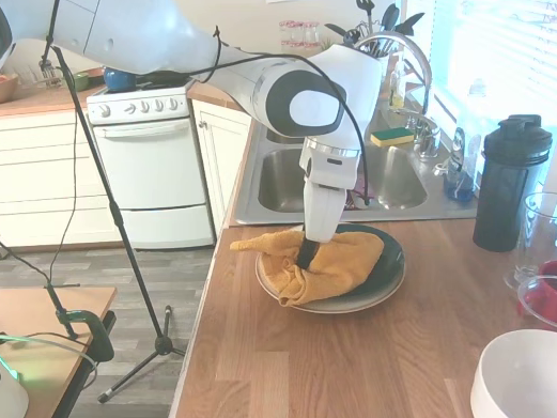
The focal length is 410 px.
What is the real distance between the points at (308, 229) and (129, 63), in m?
0.31
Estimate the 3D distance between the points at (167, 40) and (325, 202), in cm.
28.1
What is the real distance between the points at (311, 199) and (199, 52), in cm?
24.9
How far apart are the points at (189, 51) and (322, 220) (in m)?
0.29
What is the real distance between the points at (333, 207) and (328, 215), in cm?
1.2
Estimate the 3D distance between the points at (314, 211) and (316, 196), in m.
0.02
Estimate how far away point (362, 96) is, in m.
0.56
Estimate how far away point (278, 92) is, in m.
0.51
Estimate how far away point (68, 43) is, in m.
0.43
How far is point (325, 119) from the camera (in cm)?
53.5
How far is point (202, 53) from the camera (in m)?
0.56
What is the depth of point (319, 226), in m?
0.57
